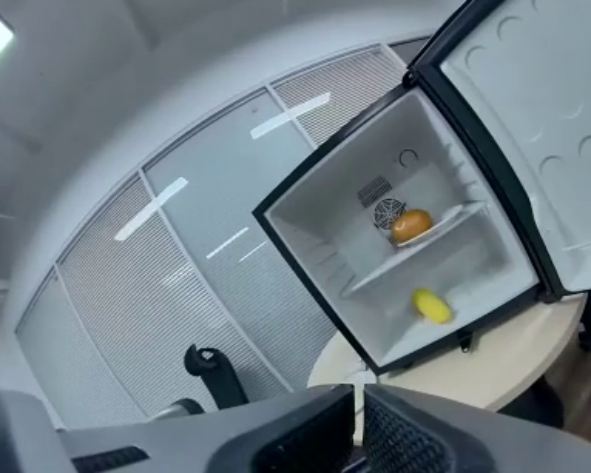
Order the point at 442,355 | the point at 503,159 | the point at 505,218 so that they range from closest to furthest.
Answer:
the point at 503,159 → the point at 505,218 → the point at 442,355

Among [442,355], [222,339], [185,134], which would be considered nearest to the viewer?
[442,355]

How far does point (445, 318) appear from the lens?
0.365 meters

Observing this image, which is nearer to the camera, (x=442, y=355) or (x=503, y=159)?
(x=503, y=159)

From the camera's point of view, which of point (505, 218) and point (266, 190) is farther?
point (266, 190)

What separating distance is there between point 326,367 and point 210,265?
3.349 feet

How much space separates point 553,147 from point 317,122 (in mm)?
1565

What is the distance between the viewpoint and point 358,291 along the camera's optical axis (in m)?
0.527

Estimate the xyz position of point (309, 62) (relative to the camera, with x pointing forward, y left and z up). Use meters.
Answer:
(1.648, -0.038, 1.346)

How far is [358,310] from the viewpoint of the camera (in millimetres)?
483

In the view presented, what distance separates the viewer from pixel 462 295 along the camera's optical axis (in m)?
0.406

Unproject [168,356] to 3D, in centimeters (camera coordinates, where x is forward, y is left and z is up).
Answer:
(139.6, 87.6, -74.7)

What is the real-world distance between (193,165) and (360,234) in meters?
1.398

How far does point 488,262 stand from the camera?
1.386 ft

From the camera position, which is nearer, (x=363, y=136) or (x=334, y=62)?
(x=363, y=136)

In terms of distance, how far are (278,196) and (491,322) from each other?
0.488m

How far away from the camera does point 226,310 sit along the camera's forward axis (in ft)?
4.613

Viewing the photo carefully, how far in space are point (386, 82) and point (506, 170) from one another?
70.95 inches

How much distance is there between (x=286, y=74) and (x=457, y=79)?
5.663 feet

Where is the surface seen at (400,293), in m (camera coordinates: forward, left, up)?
(0.525, -0.259, -0.140)

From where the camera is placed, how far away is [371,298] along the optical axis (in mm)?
540

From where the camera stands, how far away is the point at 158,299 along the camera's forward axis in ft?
4.797

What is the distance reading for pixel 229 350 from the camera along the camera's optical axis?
136.8cm
